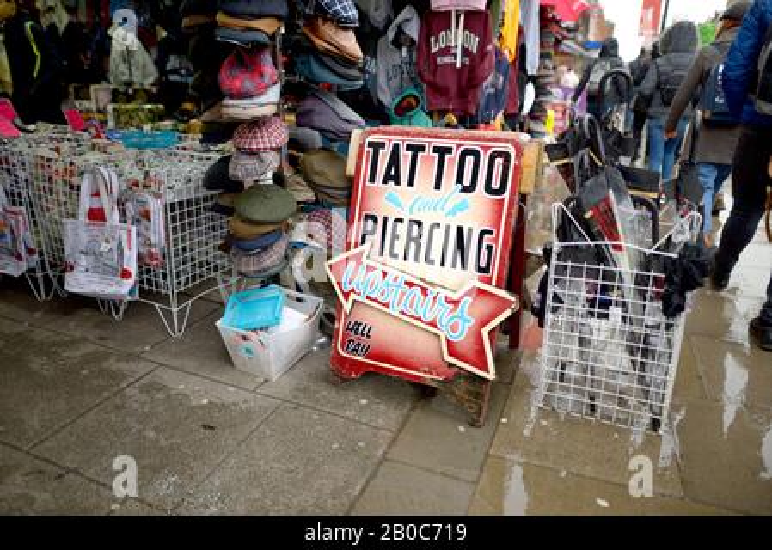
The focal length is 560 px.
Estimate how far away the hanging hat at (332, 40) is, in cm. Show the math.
Opposite edges: (302, 28), (362, 50)
True size: about 38.4 cm
Size in the image = sqrt((362 - 302)^2 + (50 - 28)^2) = 64 px
Distance from the camera = focal length * true size / size in the image = 560 * 38.4 / 64 = 336.0 cm
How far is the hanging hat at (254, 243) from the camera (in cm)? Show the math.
Opposite edges: (231, 244), (283, 235)
True size: about 31.1 cm
Size in the image = sqrt((283 - 231)^2 + (244 - 235)^2) = 53 px
Distance from the camera = focal length * true size / size in the image = 560 * 31.1 / 53 = 328.6 cm
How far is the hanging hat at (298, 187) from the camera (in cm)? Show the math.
Opposite edges: (287, 173), (310, 202)
True size: about 24.0 cm
Size in the image = sqrt((310 - 287)^2 + (202 - 173)^2) = 37 px
Distance from the camera = focal length * true size / size in the image = 560 * 24.0 / 37 = 363.2 cm
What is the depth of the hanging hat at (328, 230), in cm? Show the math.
Opposite edges: (333, 207), (333, 248)
True size: about 27.6 cm
Size in the image = 248 - 207 = 41 px
Distance from the camera = focal length * true size / size in the image = 560 * 27.6 / 41 = 377.0 cm
